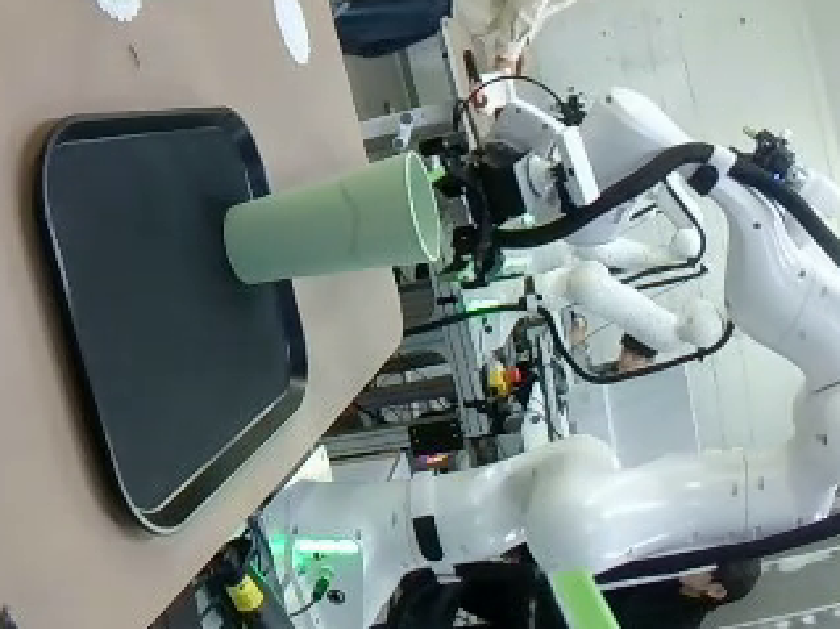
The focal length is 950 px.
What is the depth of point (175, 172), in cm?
69.7
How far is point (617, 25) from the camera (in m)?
4.556
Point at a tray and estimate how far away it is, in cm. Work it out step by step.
Position in the image: (185, 353)
Edges: (132, 115), (220, 486)
Span in the image = √((220 - 132)² + (486 - 115)²) = 381 px
True span ≈ 26.2 cm
Depth = focal length × true span / span in the image = 950 × 26.2 / 381 = 65.3 cm
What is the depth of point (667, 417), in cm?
248.1
